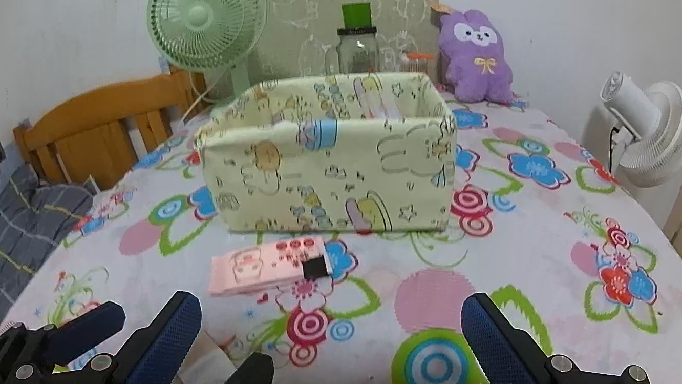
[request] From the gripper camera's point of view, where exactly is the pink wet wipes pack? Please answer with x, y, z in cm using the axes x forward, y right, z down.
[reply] 22.5, -5.8, 4.7
